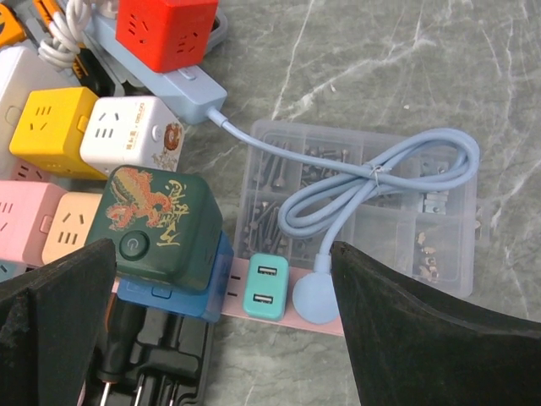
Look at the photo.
If rows were numbered upward starting from the bottom edge, which of the plug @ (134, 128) or the green cube @ (160, 217) would be in a higher-numbered row?
the plug
To push the teal USB adaptor away from the green cube @ (160, 217), which side of the teal USB adaptor does my hand go on, right or left, from the camera's view?
left
From the camera's viewpoint, on which side of the green cube @ (160, 217) is the teal USB adaptor not located: left or right?
left
If the image were mistakenly rotated 180 degrees, which side of centre would the plug land on, right or left?
right
To place a caption next to the plug inside the gap between the plug and the gripper, should it sit to the left or right of the plug?
right
In a selfie-style mirrored version of this photo, is the power button @ (134, 241) on the left side?
no
